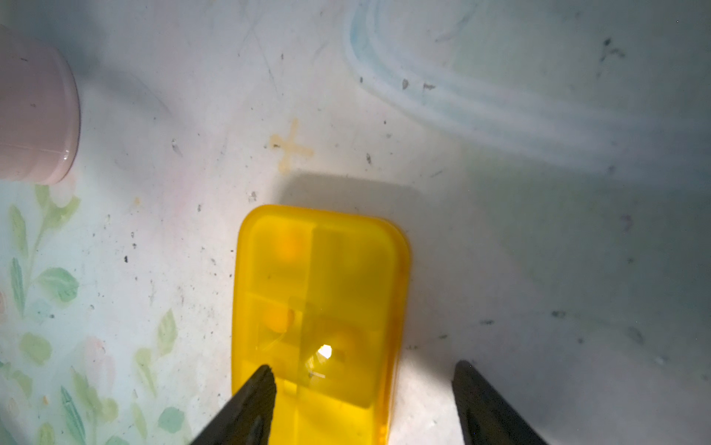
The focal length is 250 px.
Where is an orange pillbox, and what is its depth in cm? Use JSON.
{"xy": [319, 277], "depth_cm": 10.2}
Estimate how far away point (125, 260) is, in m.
0.16
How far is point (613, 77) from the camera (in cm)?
7.9
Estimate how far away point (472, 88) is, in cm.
9.2
